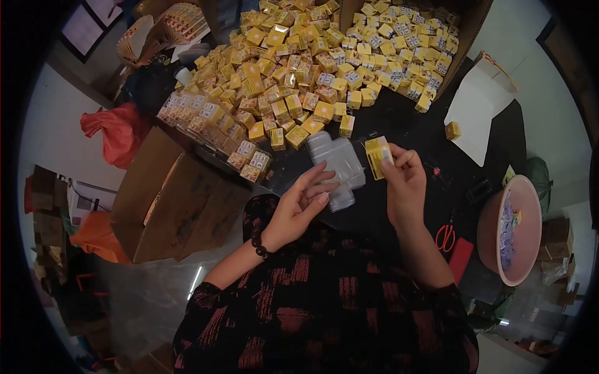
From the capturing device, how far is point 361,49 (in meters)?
0.458

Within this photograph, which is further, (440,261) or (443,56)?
(443,56)

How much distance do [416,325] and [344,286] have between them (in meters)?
0.118

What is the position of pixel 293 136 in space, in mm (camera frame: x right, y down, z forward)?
(-51, -133, 501)

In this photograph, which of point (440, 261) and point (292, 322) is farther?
point (440, 261)

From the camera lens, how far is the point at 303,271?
0.268 m

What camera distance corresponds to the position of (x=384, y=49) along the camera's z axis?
449mm

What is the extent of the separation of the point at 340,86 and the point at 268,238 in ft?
1.381

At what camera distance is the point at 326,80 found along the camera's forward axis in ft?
1.572

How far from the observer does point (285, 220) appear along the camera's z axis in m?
0.292

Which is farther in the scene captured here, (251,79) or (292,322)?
(251,79)

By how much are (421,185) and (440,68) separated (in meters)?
0.507

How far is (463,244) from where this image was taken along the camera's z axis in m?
0.426

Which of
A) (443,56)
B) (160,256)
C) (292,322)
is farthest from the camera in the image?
(160,256)

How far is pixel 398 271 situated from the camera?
0.252 m

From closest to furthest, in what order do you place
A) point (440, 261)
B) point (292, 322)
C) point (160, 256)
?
point (292, 322) → point (440, 261) → point (160, 256)

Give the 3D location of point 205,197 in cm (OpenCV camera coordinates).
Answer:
(-42.5, 4.6, 68.0)

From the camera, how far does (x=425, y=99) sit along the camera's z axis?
48.8 centimetres

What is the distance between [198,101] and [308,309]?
1.589ft

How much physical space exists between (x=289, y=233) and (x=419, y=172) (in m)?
0.221

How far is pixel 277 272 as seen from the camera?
0.870ft

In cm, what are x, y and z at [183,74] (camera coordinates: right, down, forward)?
(-50.2, -43.5, 52.5)

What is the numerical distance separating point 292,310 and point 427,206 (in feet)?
1.449
